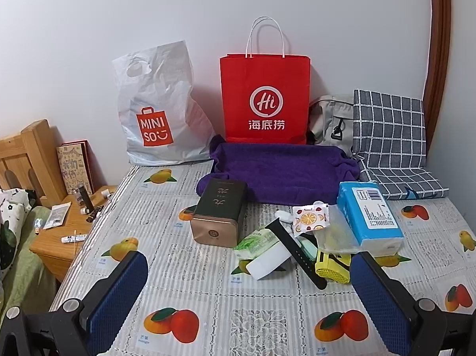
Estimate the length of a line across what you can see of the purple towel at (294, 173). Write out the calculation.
Real size ~ 34.5 cm
Endpoints: (212, 166), (358, 180)
Apparent size = sqrt((358 - 212)**2 + (180 - 166)**2) = 147 px
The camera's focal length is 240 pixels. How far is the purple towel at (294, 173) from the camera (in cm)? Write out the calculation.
Distance from the camera = focal length * real size / apparent size = 240 * 34.5 / 147 = 56.3 cm
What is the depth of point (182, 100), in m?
0.52
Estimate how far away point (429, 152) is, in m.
0.73
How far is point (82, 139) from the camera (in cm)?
76.9
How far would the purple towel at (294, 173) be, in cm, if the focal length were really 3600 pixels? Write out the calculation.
Distance from the camera = focal length * real size / apparent size = 3600 * 34.5 / 147 = 844.9 cm
